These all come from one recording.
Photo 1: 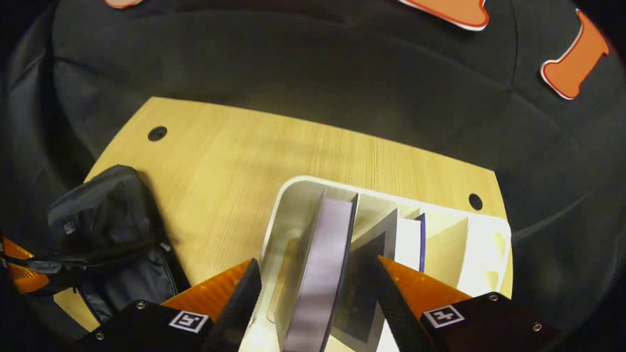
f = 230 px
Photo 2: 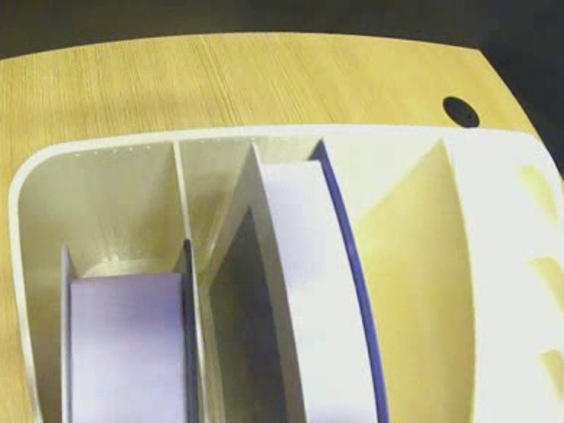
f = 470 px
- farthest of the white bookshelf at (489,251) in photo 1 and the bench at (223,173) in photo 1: the bench
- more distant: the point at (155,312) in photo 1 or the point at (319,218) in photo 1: the point at (319,218) in photo 1
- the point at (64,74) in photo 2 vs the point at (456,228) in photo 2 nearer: the point at (456,228) in photo 2
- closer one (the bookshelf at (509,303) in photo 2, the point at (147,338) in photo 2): the point at (147,338) in photo 2
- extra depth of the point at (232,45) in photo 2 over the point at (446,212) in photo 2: 0.231 m
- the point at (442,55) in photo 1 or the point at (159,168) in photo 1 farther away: the point at (159,168) in photo 1
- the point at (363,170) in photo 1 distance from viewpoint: 0.480 m
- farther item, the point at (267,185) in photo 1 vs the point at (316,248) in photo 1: the point at (267,185) in photo 1
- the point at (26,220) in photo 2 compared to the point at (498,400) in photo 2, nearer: the point at (26,220) in photo 2
